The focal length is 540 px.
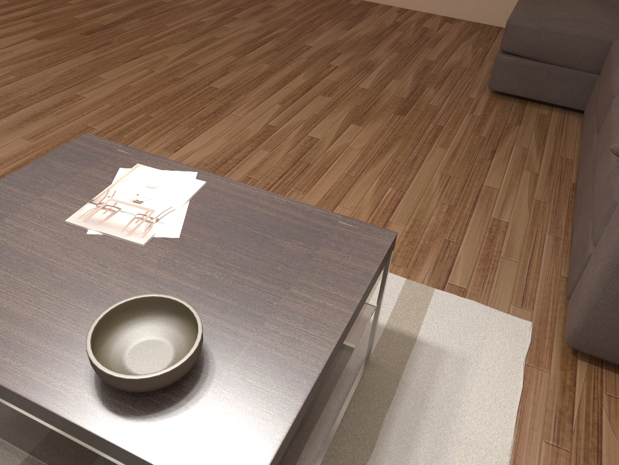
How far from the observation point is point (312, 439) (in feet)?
5.20

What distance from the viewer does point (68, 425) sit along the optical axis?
38.9 inches

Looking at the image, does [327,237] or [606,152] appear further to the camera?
[606,152]

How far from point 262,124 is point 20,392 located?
2392 millimetres

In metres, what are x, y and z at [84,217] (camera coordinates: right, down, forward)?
(-0.60, -0.04, 1.44)

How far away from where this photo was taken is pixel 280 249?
141cm

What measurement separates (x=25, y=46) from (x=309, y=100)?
7.10 feet

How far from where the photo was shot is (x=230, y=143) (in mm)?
2981

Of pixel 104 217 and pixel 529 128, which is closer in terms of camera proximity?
pixel 104 217

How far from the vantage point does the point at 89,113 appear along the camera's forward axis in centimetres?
314

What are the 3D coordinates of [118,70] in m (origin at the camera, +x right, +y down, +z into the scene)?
(-1.31, -1.11, 3.68)

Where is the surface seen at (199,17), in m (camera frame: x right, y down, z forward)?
(-0.98, -1.89, 4.74)

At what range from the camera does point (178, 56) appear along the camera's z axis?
398 centimetres

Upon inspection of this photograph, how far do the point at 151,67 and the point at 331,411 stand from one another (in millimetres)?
2951

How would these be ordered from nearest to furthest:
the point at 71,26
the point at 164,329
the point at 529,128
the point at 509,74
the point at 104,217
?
1. the point at 164,329
2. the point at 104,217
3. the point at 529,128
4. the point at 509,74
5. the point at 71,26

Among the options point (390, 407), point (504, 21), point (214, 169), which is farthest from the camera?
point (504, 21)

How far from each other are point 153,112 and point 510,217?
210 centimetres

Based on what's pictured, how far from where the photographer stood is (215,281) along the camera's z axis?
129 centimetres

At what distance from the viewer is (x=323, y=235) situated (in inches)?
57.8

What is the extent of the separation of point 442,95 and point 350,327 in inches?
113

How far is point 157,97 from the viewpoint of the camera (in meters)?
3.39

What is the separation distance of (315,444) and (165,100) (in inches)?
97.3

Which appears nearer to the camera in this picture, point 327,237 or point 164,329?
point 164,329
